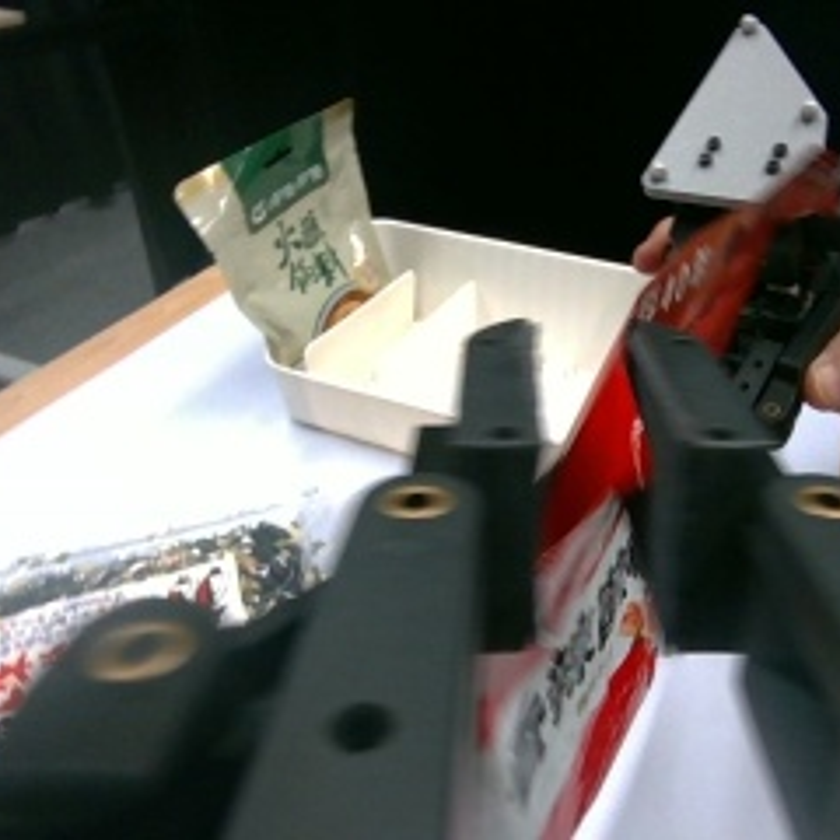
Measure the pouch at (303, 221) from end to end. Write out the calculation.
Physical size ≈ 11.8 cm
Edges: (258, 141), (348, 299)
Apparent size = sqrt((348 - 258)^2 + (299 - 141)^2) = 182 px
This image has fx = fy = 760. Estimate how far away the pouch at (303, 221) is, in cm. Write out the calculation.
Depth = focal length * physical size / apparent size = 760 * 11.8 / 182 = 49.3 cm
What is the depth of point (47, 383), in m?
0.551
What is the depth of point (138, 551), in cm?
39.4
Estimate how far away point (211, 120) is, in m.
1.349
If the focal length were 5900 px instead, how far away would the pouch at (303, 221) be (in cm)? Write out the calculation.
Depth = focal length * physical size / apparent size = 5900 * 11.8 / 182 = 382.5 cm
